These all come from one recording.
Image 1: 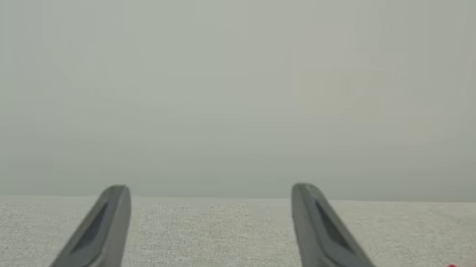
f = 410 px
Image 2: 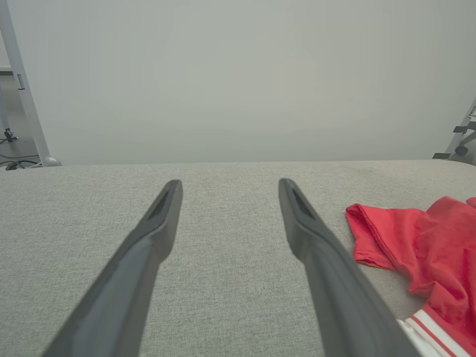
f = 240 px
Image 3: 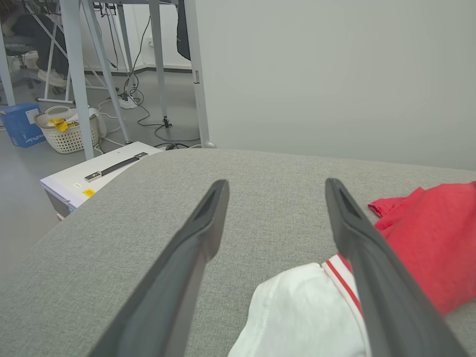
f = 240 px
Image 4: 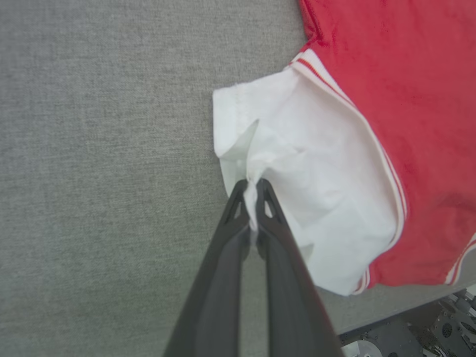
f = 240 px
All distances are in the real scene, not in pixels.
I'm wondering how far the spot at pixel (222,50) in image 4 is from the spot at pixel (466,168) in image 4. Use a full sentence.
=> The segment joining the spot at pixel (466,168) in image 4 and the spot at pixel (222,50) in image 4 has a length of 203 millimeters.
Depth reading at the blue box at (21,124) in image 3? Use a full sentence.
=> The blue box at (21,124) in image 3 sits 1181 millimeters from the camera.
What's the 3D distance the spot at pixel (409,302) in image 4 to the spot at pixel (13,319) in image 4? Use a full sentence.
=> The distance of the spot at pixel (409,302) in image 4 from the spot at pixel (13,319) in image 4 is about 245 millimeters.
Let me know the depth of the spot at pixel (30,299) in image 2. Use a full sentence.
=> Looking through the camera, the spot at pixel (30,299) in image 2 is about 180 millimeters away.
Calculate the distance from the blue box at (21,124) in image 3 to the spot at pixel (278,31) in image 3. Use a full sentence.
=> Measured point to point, the blue box at (21,124) in image 3 and the spot at pixel (278,31) in image 3 are 1274 millimeters apart.
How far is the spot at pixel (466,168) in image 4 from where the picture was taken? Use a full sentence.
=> Relative to the camera, the spot at pixel (466,168) in image 4 sits at a depth of 178 millimeters.
